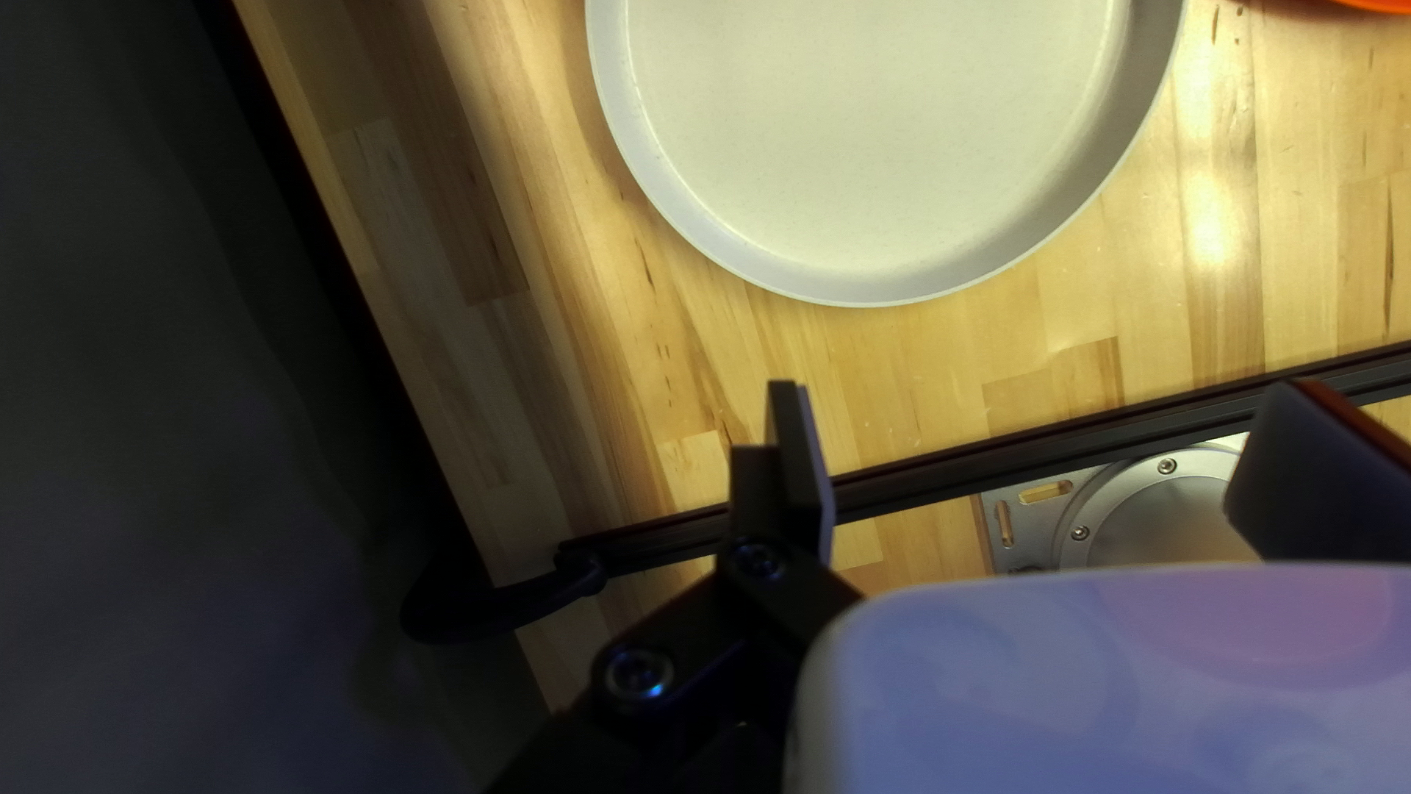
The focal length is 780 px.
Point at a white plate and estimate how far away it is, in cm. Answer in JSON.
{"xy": [869, 142], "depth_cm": 36.1}
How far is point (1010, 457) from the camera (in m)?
0.414
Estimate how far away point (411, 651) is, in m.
0.469
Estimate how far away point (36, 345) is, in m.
0.332
